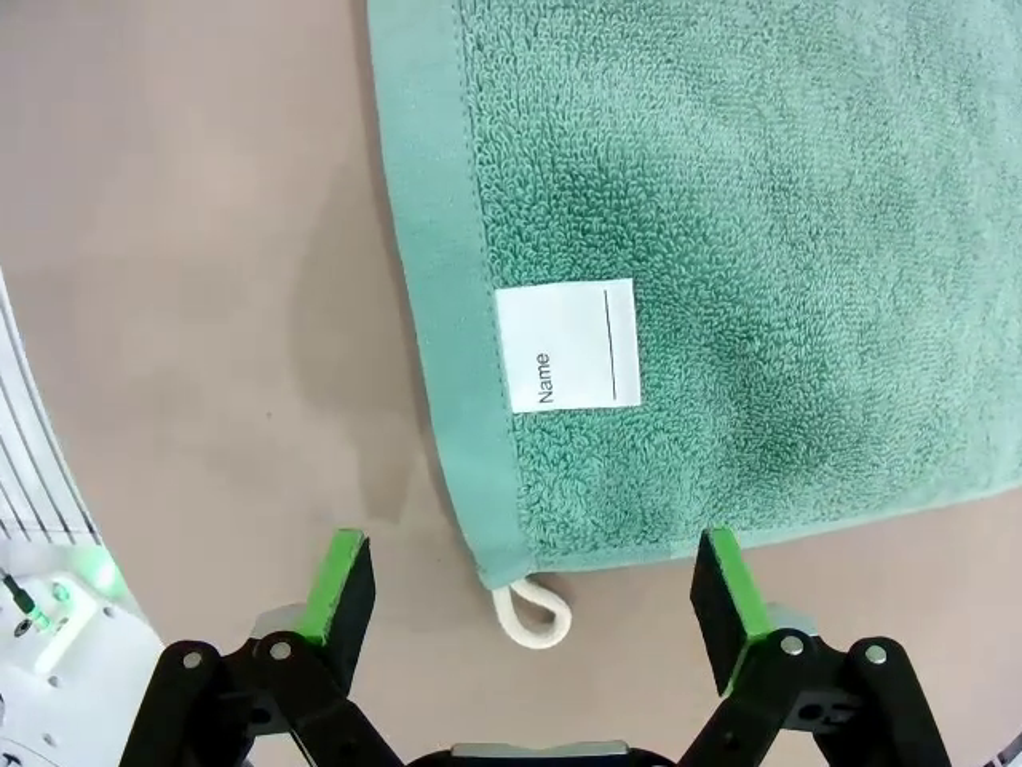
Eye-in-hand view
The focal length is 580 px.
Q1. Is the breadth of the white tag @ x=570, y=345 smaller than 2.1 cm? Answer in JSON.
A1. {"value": false}

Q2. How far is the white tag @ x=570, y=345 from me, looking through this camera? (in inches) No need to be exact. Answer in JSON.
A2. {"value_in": 5}

